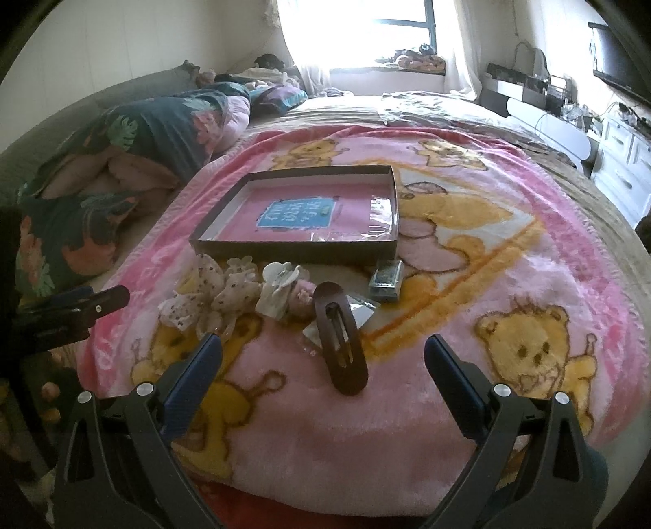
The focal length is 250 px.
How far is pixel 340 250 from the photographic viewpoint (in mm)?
293

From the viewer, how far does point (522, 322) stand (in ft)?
0.676

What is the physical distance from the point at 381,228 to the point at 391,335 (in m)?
0.173

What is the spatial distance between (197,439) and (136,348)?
157 mm

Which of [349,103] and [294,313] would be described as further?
[349,103]

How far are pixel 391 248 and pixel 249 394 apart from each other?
0.705 feet

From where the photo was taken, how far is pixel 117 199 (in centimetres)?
44.2

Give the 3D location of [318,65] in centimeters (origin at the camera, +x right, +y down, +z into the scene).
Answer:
(-4.3, -215.3, 201.5)

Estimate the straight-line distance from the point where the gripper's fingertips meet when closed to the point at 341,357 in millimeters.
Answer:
82

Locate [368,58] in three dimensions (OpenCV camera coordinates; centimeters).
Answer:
(52.1, -241.3, 209.3)

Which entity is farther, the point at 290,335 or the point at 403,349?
the point at 290,335

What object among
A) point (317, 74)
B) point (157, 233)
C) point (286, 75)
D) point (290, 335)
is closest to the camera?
point (290, 335)

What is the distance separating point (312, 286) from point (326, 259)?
64mm

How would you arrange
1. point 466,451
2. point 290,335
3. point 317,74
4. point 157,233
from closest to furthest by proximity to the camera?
point 466,451 < point 290,335 < point 157,233 < point 317,74

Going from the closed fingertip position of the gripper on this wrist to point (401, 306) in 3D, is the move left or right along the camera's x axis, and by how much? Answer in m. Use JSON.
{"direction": "right", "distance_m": 0.082}

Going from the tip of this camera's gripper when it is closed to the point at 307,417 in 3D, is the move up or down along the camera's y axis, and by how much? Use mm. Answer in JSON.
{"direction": "down", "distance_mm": 90}

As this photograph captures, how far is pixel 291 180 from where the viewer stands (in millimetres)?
483

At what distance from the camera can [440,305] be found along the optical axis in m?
0.245

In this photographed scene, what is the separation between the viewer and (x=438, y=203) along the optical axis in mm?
388

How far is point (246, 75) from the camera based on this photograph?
176.1 cm

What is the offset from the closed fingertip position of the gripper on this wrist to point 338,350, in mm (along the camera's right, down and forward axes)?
(12, 33, 73)

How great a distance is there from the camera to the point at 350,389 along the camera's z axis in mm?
192

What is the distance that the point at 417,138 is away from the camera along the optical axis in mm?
629

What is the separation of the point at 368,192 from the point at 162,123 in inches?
20.67

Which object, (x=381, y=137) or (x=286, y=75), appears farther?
(x=286, y=75)

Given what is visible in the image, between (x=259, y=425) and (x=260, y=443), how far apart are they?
1.8 cm

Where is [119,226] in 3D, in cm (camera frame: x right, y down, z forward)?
(-53.6, -10.8, 49.1)
